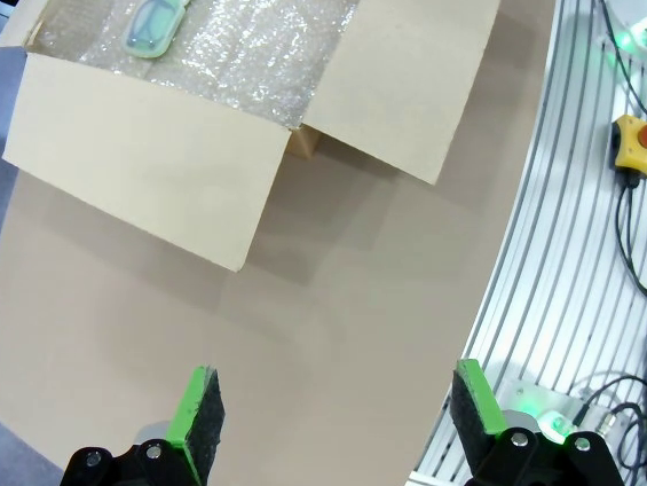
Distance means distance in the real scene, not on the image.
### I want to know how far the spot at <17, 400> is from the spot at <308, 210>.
The spot at <17, 400> and the spot at <308, 210> sit about 18.6 inches from each other.

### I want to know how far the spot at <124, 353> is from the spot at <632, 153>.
The spot at <124, 353> and the spot at <632, 153> sit about 28.7 inches from each other.

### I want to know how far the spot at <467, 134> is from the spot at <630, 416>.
The spot at <467, 134> and the spot at <630, 416> sit about 20.4 inches from each other.

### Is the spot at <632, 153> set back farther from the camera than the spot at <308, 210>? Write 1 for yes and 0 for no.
1

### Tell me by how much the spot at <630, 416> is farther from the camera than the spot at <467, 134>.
From the viewpoint, the spot at <630, 416> is farther than the spot at <467, 134> by approximately 3.1 inches.

